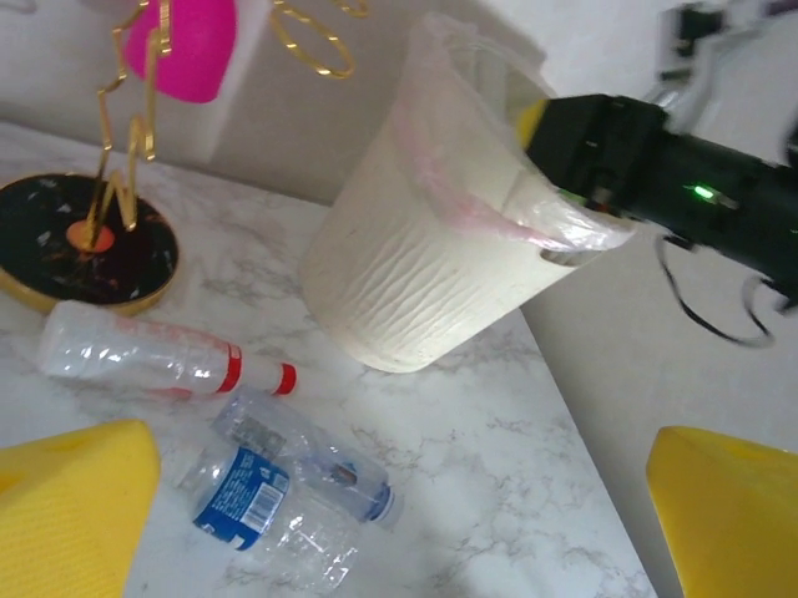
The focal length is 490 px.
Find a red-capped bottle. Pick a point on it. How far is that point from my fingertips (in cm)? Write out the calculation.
Where the fingertips would meet: at (402, 449), depth ≈ 9.5 cm
Red-capped bottle: at (150, 355), depth ≈ 37.4 cm
Forward = object depth - fingertip depth = 37.4 - 9.5 = 27.9 cm
Right of the fingertips ≈ -19.1 cm
Down from the fingertips ≈ 1.6 cm
Distance = sqrt(forward^2 + right^2 + down^2) = sqrt(27.9^2 + (-19.1)^2 + 1.6^2) = 33.8 cm
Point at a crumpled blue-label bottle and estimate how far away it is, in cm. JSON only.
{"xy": [281, 486], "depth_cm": 36.3}
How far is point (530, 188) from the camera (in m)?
0.373
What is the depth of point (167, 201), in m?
0.537
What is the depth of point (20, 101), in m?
0.482
